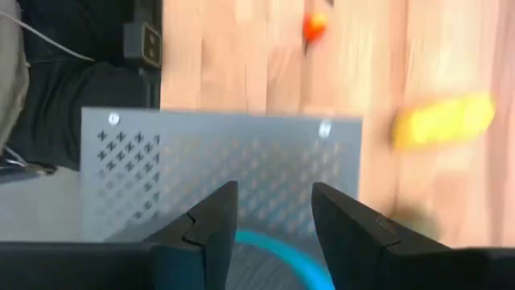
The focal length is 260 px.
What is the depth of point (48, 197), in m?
1.091
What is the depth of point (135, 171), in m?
0.213
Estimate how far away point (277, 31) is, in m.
0.357
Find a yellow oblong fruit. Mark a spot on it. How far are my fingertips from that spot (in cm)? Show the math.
Where the fingertips would meet: at (281, 191), depth: about 10.9 cm
Yellow oblong fruit: at (453, 120), depth: about 30.0 cm
Forward = object depth - fingertip depth = 30.0 - 10.9 = 19.1 cm
Right of the fingertips: about 22.0 cm
Down from the fingertips: about -4.9 cm
Straight-line distance = sqrt(forward^2 + right^2 + down^2) = sqrt(19.1^2 + 22.0^2 + (-4.9)^2) = 29.5 cm
